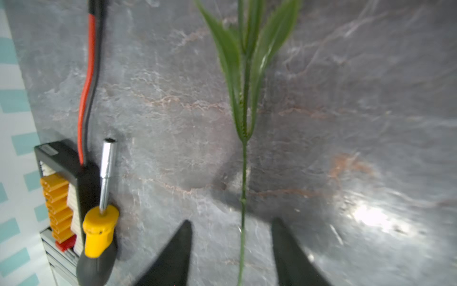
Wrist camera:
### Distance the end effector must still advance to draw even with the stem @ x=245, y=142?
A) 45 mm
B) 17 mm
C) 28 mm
B

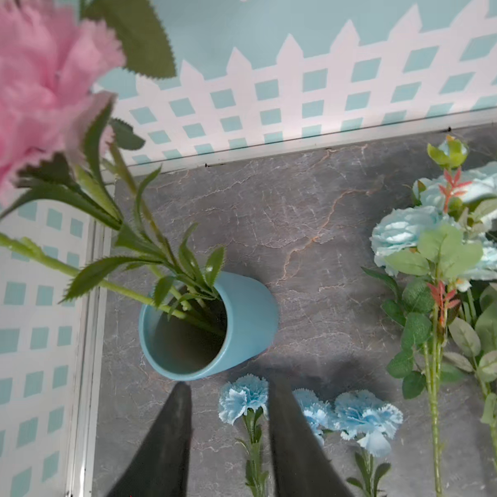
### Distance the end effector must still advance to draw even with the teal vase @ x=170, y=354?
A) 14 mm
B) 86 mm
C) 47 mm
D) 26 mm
B

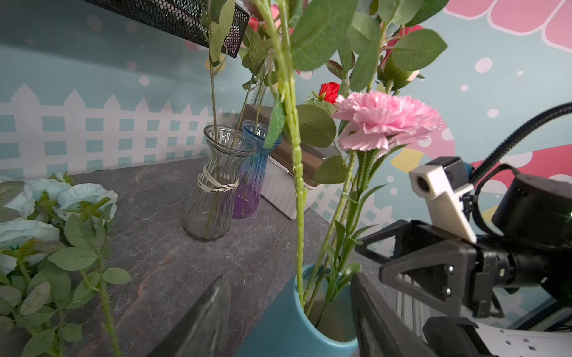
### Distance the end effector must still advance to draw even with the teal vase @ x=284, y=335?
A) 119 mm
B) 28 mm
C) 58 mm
B

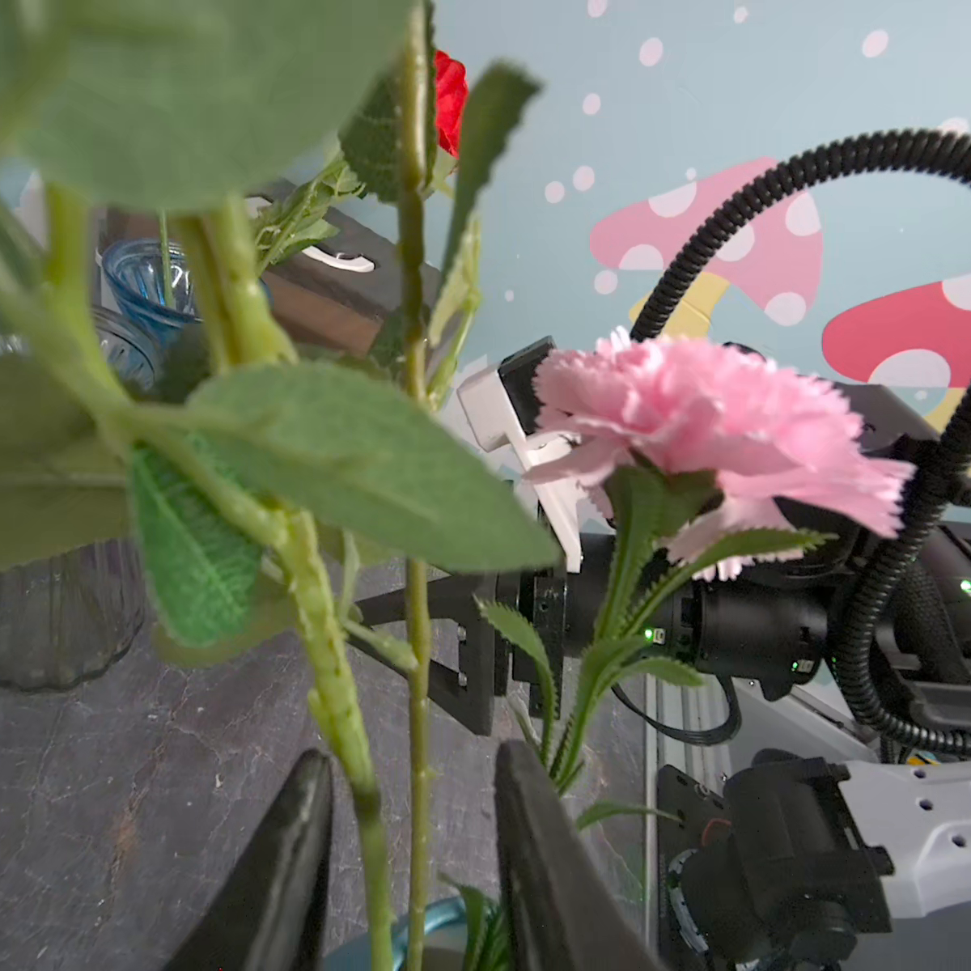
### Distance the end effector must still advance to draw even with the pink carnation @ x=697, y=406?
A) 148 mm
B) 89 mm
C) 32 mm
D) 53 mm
C

